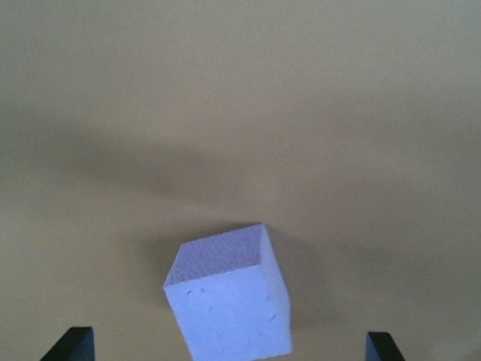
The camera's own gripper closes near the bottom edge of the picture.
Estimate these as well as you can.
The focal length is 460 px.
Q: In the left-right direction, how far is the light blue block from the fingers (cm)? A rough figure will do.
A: Left: 1 cm
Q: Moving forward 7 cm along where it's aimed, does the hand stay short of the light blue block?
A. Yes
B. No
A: A
